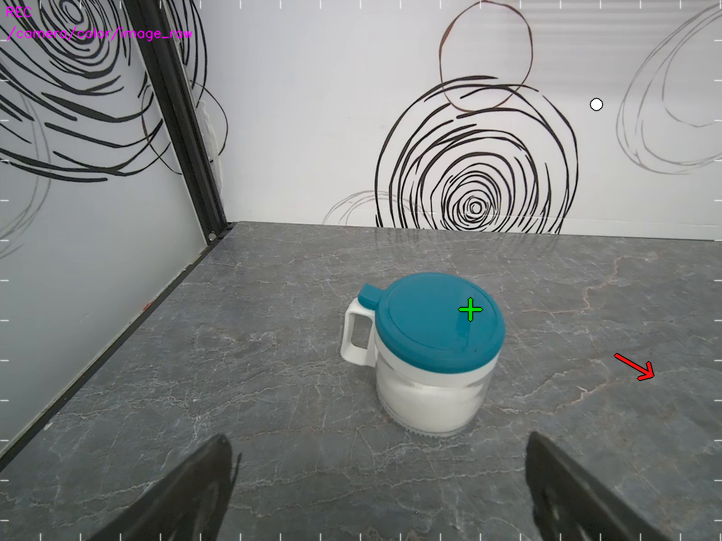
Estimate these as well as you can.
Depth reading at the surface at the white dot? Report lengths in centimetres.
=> The distance from the camera to the surface at the white dot is 40.0 centimetres.
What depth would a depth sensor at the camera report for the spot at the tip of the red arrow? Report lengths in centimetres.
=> The camera sees the spot at the tip of the red arrow at a depth of 24.2 centimetres.
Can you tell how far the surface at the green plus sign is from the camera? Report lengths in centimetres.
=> Seen from the camera, the surface at the green plus sign lies at a depth of 19.7 centimetres.
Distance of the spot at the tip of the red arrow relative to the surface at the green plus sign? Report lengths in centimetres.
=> The real-world distance between the surface at the green plus sign and the spot at the tip of the red arrow is approximately 19.2 centimetres.
